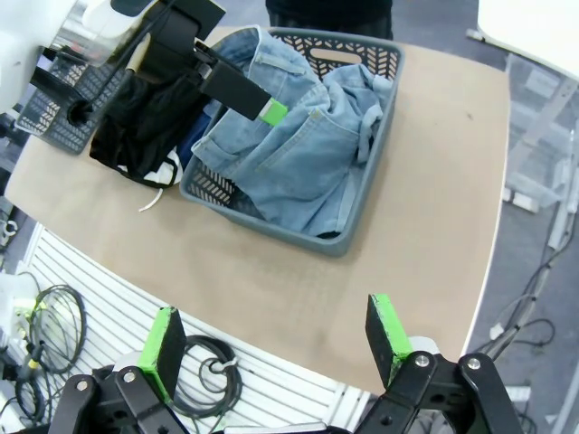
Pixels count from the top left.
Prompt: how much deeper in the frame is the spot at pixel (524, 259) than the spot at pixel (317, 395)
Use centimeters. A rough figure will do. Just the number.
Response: 63

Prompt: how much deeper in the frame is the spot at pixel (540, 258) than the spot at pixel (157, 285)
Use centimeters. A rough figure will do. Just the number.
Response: 64

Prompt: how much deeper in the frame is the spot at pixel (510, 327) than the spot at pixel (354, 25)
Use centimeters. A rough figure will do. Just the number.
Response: 35

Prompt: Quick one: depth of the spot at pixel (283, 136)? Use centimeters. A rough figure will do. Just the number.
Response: 39

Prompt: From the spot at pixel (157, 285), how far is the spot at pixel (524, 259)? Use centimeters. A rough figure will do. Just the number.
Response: 140

